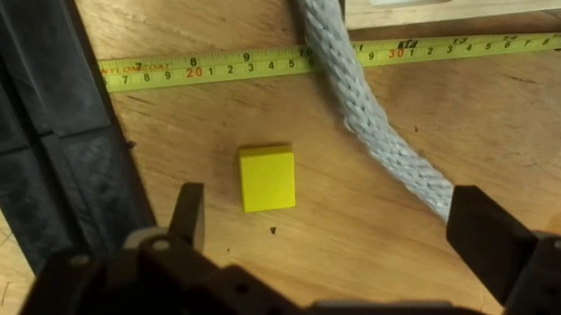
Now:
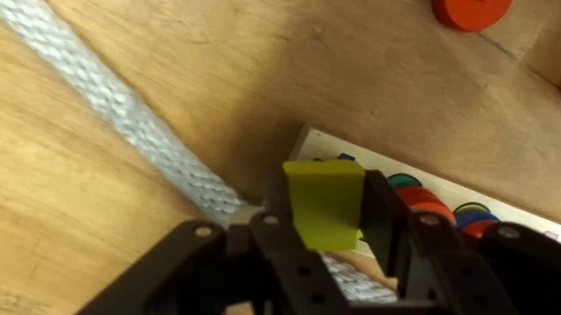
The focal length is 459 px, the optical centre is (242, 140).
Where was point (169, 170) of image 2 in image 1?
hidden
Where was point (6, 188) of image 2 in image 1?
[367, 287]
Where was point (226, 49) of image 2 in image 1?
[549, 166]
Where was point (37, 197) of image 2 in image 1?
[389, 291]
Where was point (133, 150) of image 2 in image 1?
hidden
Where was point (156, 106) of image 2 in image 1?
hidden
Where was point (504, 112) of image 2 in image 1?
out of view
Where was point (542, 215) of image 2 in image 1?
out of view
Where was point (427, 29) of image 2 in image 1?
out of view
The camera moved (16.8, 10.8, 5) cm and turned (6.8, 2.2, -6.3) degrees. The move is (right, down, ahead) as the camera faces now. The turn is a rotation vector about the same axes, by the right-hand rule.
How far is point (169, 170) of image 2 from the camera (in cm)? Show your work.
Match in image 1: hidden, so can't triangulate
Estimated depth ≈ 21.7 cm
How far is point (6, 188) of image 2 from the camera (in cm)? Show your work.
Match in image 1: (367, 287)
Lens distortion: small
Without the rotation = (367, 287) rotated by (-6.8, -2.2, 6.3) degrees = (333, 361)
Disparity in x = 333 - 6 = 327 px
Pixels from centre = 333 - 242 = 91 px
Depth = (focal length · move right - pixels from centre · move ahead) / disparity = (459 · 16.8 - 91 · 5) / 327 = (7711.2 - 455) / 327 = 7256.2 / 327 = 22.2 cm
